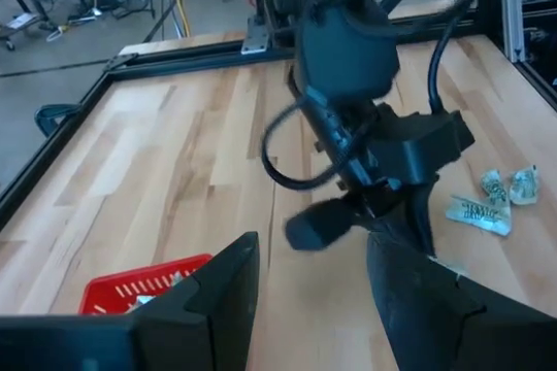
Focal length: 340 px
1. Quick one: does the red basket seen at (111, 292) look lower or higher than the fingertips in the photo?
Lower.
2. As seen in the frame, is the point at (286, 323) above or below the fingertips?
Below.
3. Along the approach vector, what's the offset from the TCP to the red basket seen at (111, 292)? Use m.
About 0.146 meters.
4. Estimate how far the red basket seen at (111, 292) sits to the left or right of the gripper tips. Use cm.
16.1 centimeters left.
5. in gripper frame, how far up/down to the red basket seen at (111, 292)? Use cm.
12.9 centimeters down.
